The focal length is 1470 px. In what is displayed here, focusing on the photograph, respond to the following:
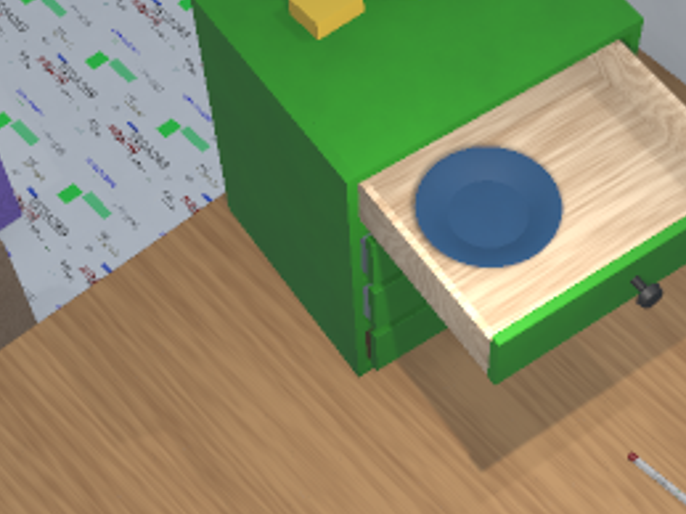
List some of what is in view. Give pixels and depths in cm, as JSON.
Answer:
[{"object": "plate", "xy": [488, 207], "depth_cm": 145.5}]

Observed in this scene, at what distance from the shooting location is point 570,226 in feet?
4.74

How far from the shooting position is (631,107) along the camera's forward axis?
1.52 meters

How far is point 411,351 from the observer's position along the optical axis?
1.71m

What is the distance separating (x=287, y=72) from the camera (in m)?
1.45

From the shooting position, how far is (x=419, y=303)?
1.62 m
